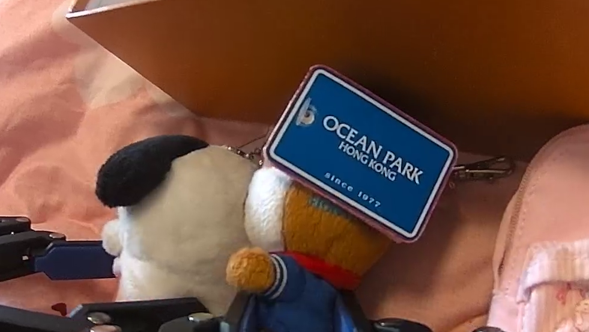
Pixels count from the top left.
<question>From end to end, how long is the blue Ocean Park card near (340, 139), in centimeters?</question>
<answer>That's around 5.9 centimeters.</answer>
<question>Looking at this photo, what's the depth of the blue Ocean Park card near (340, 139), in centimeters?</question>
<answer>14.3 centimeters, roughly.</answer>
